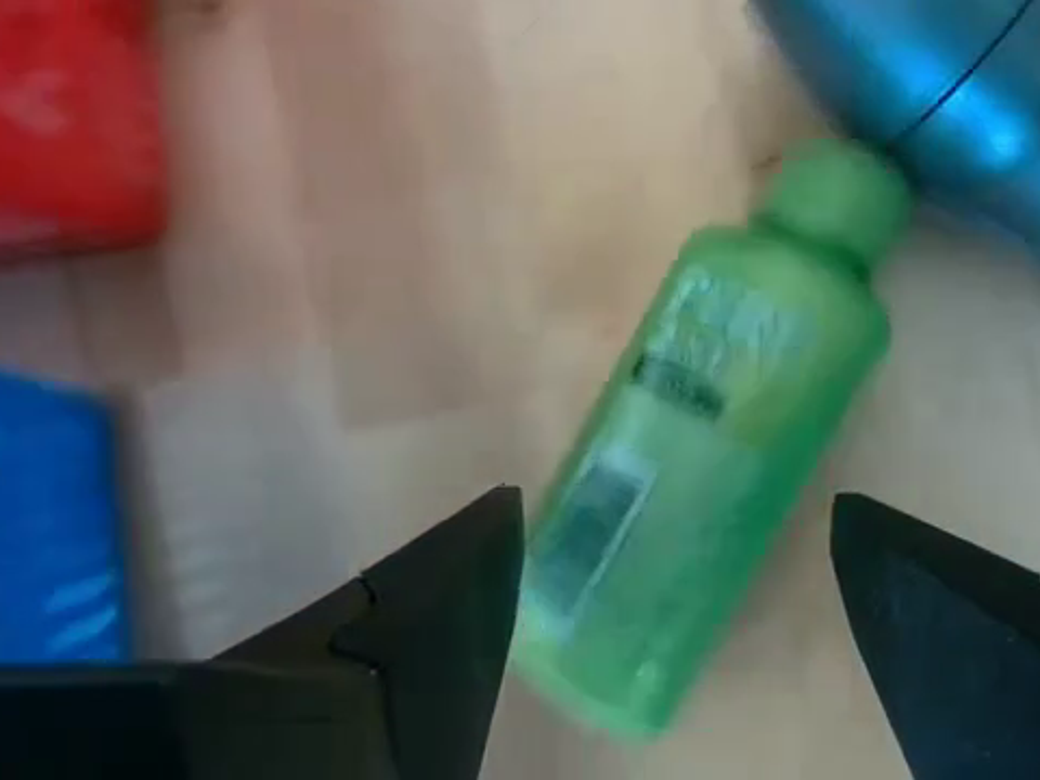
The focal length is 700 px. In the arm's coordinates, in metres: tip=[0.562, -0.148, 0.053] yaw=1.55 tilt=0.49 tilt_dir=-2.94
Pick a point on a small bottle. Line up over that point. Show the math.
Small bottle: at (700, 499)
Where the gripper would land: (682, 515)
Gap right in the image ~ 0.003 m
Gap up in the image ~ 0.003 m
Image right, in the arm's axes = (cos(yaw), sin(yaw)) = (cos(1.55), sin(1.55)) = (0.021, 1.000)
Image up, in the arm's axes = (-sin(yaw), cos(yaw)) = (-1.000, 0.021)
Move = gap right * image right + gap up * image up = 0.003 * (0.021, 1.000) + 0.003 * (-1.000, 0.021) = (-0.003, 0.003) m
Target = tip + move = (0.562, -0.148) + (-0.003, 0.003) = (0.559, -0.145) m
Distance to move = sqrt((-0.003)**2 + 0.003**2) = 0.004 m
Lined up before the move (within 0.02 m)? 0.004 < 0.02, so yes
